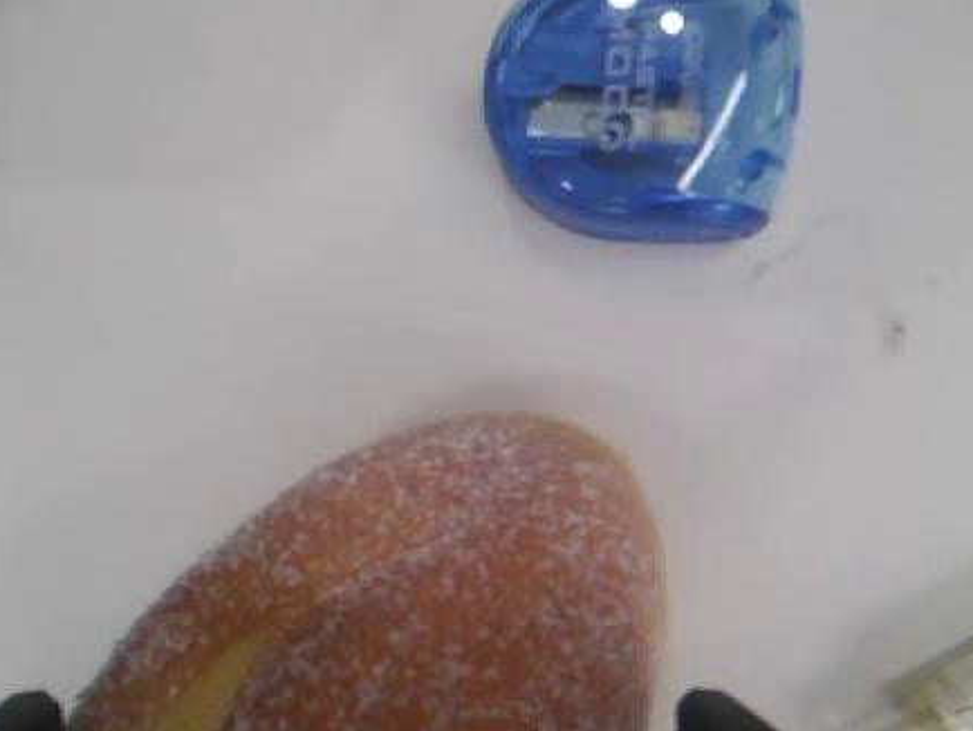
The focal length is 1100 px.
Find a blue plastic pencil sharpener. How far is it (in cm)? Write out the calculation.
Position in the image: (649, 104)
Edges: (485, 112), (799, 112)
Size in the image = 799 - 485 = 314 px
Actual size ≈ 3.9 cm
Depth = focal length · actual size / size in the image = 1100 · 3.9 / 314 = 13.7 cm
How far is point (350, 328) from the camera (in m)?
0.167
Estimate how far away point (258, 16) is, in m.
0.167
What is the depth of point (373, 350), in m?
0.166
